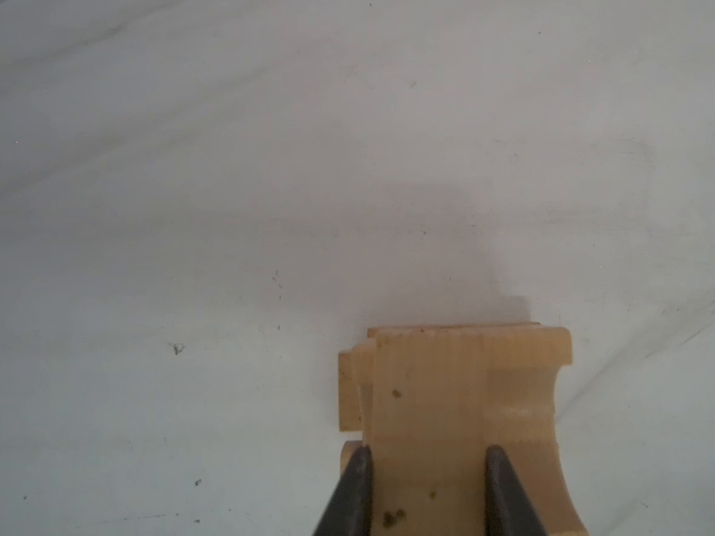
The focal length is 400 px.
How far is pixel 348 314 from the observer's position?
189 millimetres

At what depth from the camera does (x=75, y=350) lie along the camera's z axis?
20.0 cm

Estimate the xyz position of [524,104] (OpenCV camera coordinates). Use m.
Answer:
(0.085, -0.077, 0.189)

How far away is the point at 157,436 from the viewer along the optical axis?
0.19 metres

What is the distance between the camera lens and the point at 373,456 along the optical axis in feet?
0.28

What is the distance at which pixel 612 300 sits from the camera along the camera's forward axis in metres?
0.18

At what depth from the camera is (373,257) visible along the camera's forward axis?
0.623ft

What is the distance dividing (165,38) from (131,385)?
0.500 ft

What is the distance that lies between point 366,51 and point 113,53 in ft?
0.40

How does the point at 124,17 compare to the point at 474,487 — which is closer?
the point at 474,487

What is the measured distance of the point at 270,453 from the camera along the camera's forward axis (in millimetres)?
187

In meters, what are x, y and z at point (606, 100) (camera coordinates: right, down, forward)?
(0.127, -0.080, 0.185)

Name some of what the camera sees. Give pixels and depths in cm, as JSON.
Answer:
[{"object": "plain wood block", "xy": [430, 390], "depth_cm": 8.7}]

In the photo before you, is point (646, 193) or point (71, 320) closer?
point (646, 193)

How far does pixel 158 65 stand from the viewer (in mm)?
212

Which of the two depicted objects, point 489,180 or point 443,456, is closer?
point 443,456

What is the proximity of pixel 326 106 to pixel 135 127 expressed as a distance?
3.50 inches
